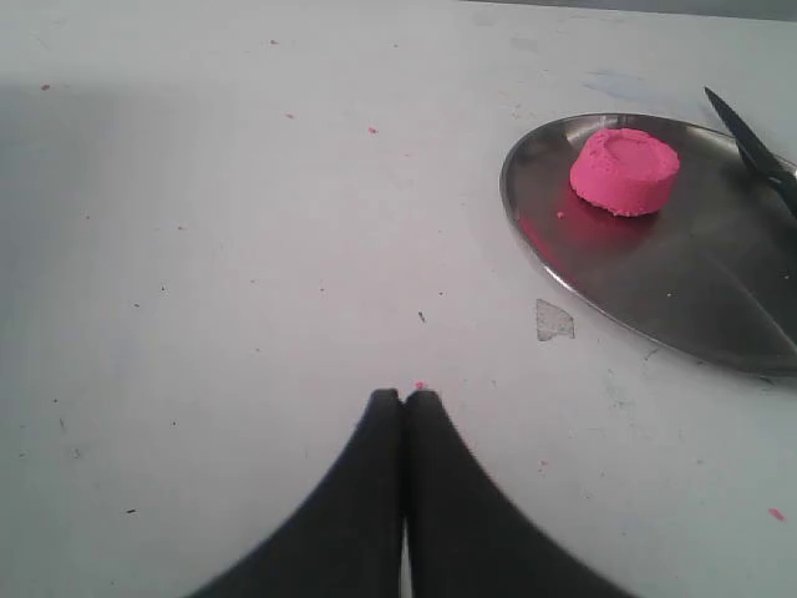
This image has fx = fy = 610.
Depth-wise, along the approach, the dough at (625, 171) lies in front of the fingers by 295 mm.
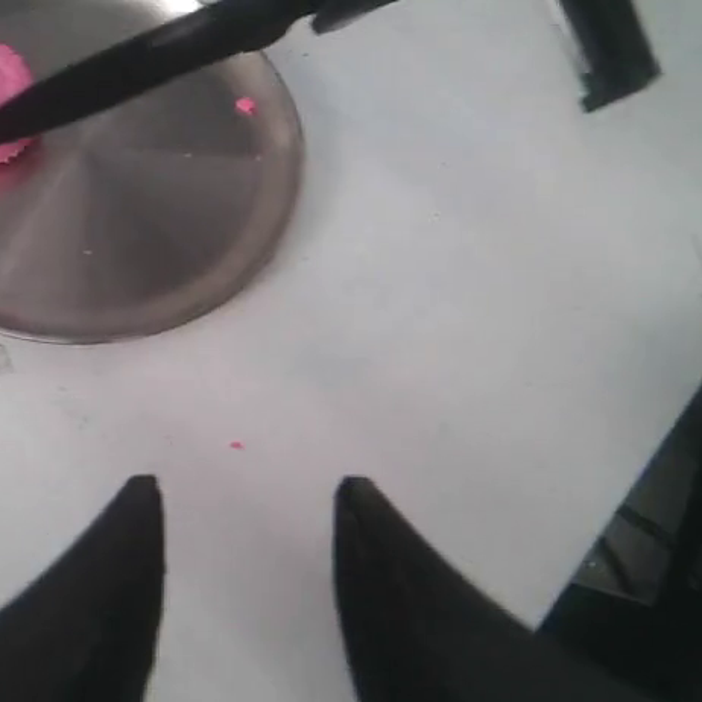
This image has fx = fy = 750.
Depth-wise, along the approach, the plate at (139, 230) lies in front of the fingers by 311 mm.
